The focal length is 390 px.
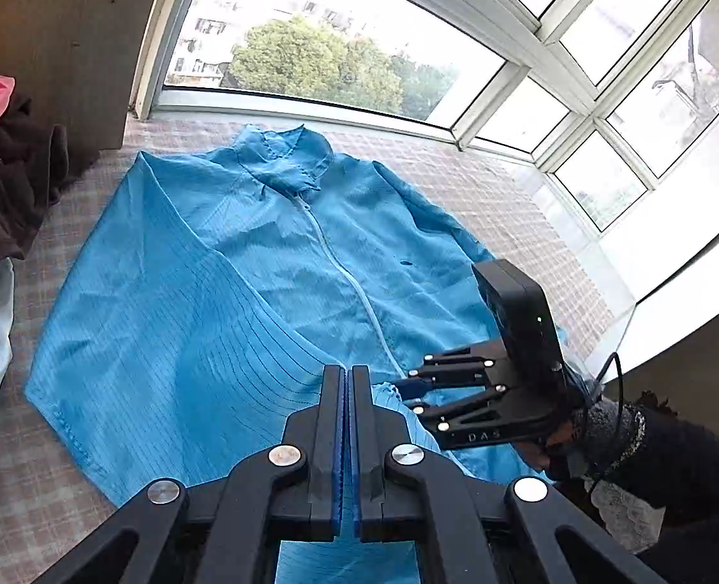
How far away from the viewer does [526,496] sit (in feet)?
0.207

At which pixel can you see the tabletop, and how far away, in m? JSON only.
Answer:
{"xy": [488, 179], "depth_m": 0.990}

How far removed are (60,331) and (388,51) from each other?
0.735m

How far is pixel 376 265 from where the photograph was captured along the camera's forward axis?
1.701 ft

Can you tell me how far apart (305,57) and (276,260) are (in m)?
0.414

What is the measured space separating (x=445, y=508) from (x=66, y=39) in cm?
48.7

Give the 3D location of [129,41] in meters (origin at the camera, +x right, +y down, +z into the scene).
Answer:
(-0.253, -0.274, 0.311)

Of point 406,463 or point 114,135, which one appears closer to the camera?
point 406,463

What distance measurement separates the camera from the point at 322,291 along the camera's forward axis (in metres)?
0.444

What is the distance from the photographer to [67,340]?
10.33 inches

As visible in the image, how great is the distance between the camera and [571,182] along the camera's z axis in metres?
1.463

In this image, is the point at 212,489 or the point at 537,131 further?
the point at 537,131

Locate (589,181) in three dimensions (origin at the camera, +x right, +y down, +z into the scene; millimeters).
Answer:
(983, -456, 1413)

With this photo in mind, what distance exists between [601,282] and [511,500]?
121.3 centimetres

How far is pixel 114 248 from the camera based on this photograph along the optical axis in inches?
13.17

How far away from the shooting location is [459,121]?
0.990 meters

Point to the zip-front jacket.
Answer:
(250, 287)

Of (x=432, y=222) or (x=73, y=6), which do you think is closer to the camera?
(x=73, y=6)

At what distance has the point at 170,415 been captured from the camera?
0.279 metres
